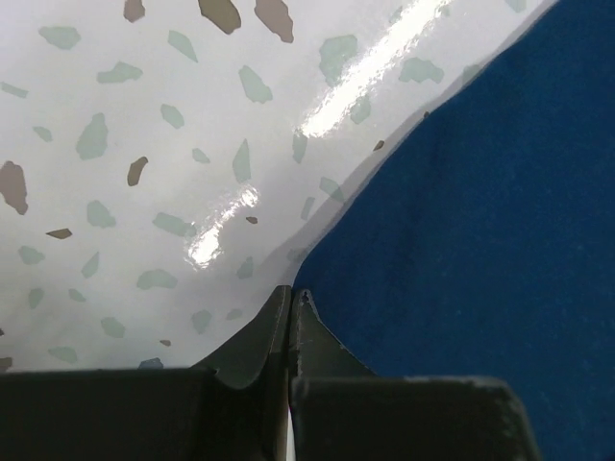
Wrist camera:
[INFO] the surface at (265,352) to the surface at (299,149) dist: 0.10 meters
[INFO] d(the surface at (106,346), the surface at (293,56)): 0.16 meters
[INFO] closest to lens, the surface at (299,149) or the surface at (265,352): the surface at (265,352)
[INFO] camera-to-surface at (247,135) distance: 0.16 meters
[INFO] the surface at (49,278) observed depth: 0.17 meters
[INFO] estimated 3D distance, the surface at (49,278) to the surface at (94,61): 0.10 meters
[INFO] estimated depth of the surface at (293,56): 0.16 meters
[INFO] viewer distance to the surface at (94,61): 0.15 meters
